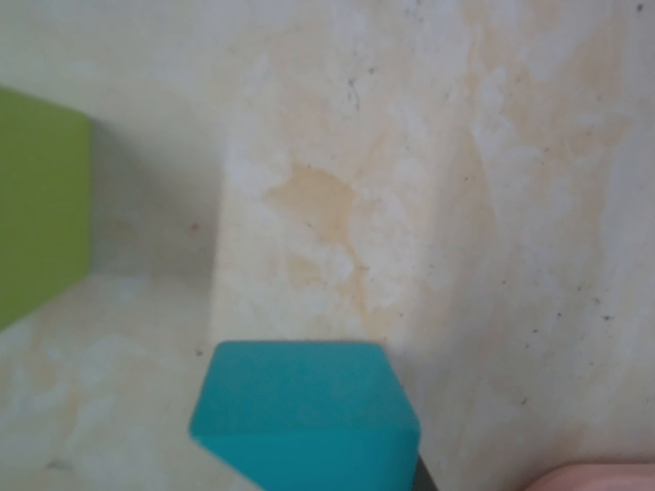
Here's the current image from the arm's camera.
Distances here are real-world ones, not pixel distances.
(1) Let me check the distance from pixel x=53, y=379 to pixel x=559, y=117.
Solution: 14.0 cm
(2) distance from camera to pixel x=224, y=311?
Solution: 8.3 cm
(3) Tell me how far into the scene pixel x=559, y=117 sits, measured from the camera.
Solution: 9.1 cm
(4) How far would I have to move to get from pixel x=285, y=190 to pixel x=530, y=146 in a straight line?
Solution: 6.9 cm
